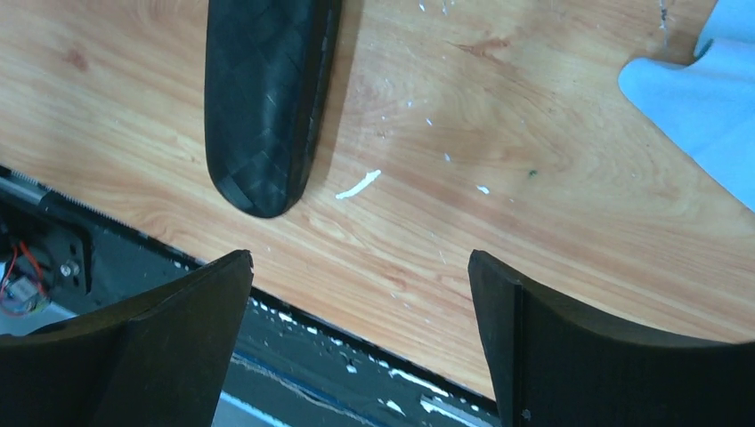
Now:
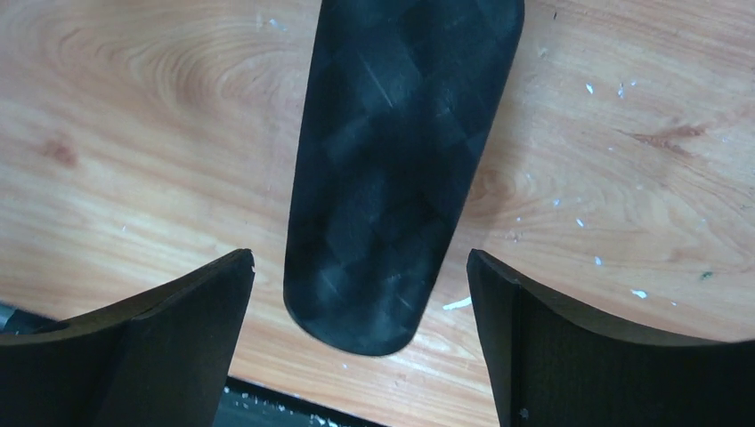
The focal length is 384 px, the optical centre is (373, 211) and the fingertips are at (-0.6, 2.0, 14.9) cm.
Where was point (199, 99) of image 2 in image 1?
[164, 17]
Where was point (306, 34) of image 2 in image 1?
out of view
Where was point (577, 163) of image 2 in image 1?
[420, 69]
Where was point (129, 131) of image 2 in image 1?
[119, 42]
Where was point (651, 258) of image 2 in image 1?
[487, 156]
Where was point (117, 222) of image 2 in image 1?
[113, 116]
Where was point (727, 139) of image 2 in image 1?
[527, 49]
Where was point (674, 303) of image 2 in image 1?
[512, 200]
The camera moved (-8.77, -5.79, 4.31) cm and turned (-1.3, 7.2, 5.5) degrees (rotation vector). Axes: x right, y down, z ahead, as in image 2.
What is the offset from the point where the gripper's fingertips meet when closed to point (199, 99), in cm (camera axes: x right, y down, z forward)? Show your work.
In image 1: (164, 17)
Lens distortion: small
Without the rotation = (164, 17) rotated by (1.3, -7.2, -5.5) degrees = (73, 14)
Parallax in x = 73 - 199 = -126 px
Pixels from centre = 73 - 373 = -300 px
Depth = (focal length * move right - pixels from centre * move ahead) / parallax = (384 * (-8.77) - (-300) * 4.31) / (-126) = (-3367.68 - (-1293)) / (-126) = -2074.68 / (-126) = 16.5 cm
Right of the camera = (x - centre x) * depth / focal length = (199 - 373) * 16.5 / 384 = -7.5 cm
Down from the camera = (y - centre y) * depth / focal length = (99 - 211) * 16.5 / 384 = -4.8 cm
From the fingertips = (right, down, depth) - fingertips = (-7.5, -4.8, 16.5) - (-0.6, 2.0, 14.9) = (-6.9, -6.8, 1.6) cm
If I closed now, would that point be between the fingertips? no
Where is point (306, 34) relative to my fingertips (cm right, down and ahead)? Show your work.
In image 1: out of view, so can't triangulate
Estimated depth ≈ 14.3 cm
Right of the camera = (x - centre x) * depth / focal length = (306 - 373) * 14.3 / 384 = -2.5 cm
Down from the camera = (y - centre y) * depth / focal length = (34 - 211) * 14.3 / 384 = -6.6 cm
From the fingertips = (right, down, depth) - fingertips = (-2.5, -6.6, 14.3) - (-0.6, 2.0, 14.9) = (-1.9, -8.6, -0.6) cm
If I closed now, would that point be between the fingertips? no
